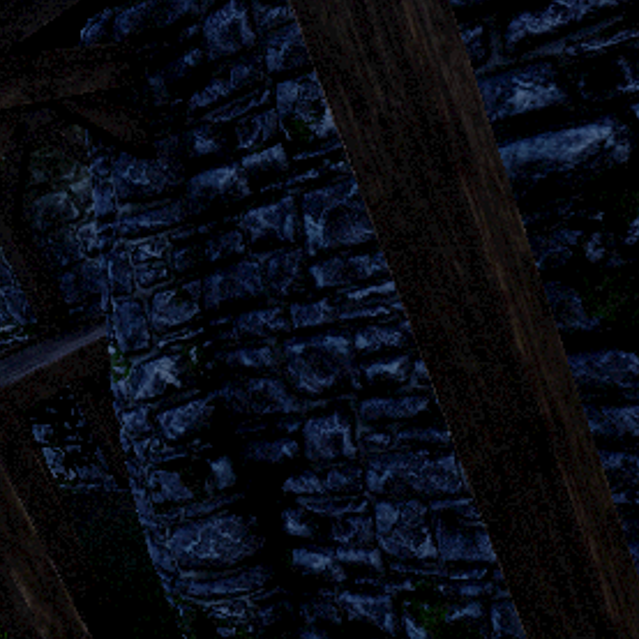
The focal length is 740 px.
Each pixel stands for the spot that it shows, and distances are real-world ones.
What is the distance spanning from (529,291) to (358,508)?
152 inches

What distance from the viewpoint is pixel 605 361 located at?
13.1 ft

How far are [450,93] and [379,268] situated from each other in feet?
10.4

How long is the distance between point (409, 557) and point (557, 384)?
367 cm

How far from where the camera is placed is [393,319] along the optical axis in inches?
198

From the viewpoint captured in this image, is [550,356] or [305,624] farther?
[305,624]

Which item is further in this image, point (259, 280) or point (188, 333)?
point (188, 333)

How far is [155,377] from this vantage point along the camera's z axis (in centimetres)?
631

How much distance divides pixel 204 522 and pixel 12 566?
168 cm

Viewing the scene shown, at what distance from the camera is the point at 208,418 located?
6267mm

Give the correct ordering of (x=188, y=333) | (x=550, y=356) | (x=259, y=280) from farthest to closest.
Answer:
(x=188, y=333), (x=259, y=280), (x=550, y=356)

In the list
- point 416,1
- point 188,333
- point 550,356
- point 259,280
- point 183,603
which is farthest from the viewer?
point 183,603

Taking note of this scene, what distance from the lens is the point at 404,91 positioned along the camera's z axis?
1850mm

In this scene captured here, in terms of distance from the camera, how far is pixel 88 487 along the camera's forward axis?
607 inches

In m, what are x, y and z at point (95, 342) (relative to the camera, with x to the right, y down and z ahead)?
(-2.69, 0.26, 9.82)

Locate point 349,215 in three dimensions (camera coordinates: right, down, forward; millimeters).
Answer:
(222, -718, 5085)

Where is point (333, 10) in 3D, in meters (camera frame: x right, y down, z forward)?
(0.04, -0.80, 1.88)

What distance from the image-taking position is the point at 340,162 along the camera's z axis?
505cm

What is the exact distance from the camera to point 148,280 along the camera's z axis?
6.18 meters

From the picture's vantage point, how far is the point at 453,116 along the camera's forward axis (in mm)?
1844

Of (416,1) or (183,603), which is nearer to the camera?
(416,1)

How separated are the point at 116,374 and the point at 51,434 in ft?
30.8

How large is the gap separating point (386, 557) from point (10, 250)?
363 inches
